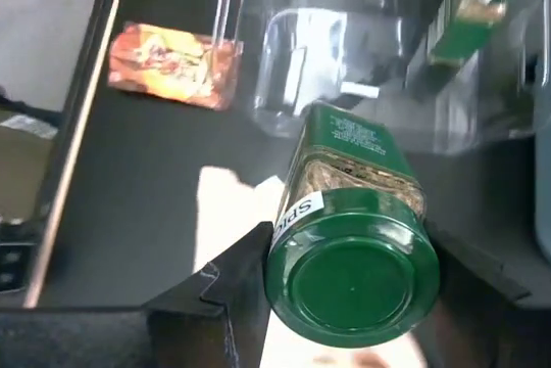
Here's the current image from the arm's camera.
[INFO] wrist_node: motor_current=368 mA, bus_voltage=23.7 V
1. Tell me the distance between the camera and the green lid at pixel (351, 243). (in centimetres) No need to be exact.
8
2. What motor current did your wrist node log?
The logged motor current was 368 mA.
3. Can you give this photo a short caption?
Gripper holding a green-lidded spice jar
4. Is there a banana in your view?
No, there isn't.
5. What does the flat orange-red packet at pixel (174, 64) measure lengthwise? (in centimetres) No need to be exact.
13
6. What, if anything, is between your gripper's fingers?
A spice jar with a green lid is between the fingers.
